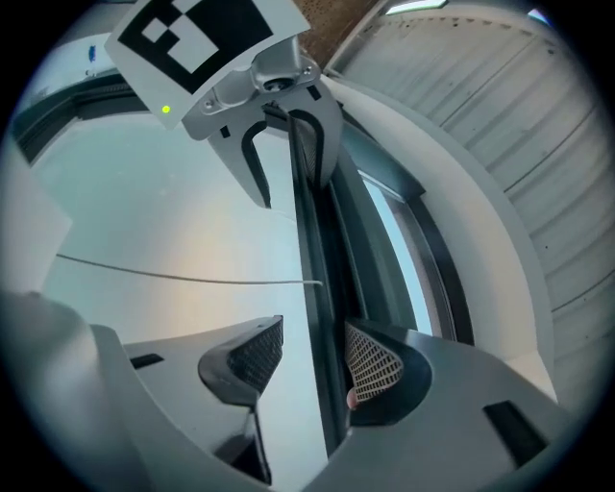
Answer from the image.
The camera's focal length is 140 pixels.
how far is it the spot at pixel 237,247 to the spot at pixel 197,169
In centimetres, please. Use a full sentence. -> The spot at pixel 237,247 and the spot at pixel 197,169 sit about 15 cm from each other.
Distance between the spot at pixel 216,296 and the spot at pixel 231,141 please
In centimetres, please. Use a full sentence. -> The distance from the spot at pixel 216,296 to the spot at pixel 231,141 is 15 cm.
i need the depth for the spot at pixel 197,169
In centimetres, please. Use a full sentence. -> The range from the camera to the spot at pixel 197,169 is 17 cm.
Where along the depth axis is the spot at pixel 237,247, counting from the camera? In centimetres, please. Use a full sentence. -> The depth at the spot at pixel 237,247 is 16 cm.
